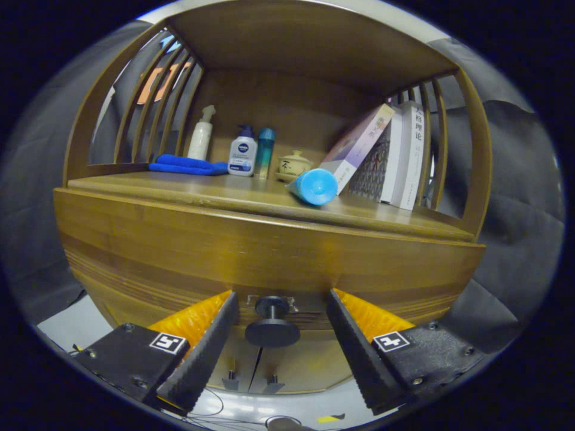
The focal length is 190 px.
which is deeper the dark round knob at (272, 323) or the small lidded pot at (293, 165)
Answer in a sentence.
Of the dark round knob at (272, 323) and the small lidded pot at (293, 165), the camera is farther from the small lidded pot.

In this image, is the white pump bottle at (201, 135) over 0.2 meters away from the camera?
yes

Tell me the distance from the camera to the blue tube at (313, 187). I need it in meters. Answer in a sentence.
The range from the camera to the blue tube at (313, 187) is 0.141 meters.

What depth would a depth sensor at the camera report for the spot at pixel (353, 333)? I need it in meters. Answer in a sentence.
The range from the camera to the spot at pixel (353, 333) is 0.077 meters.

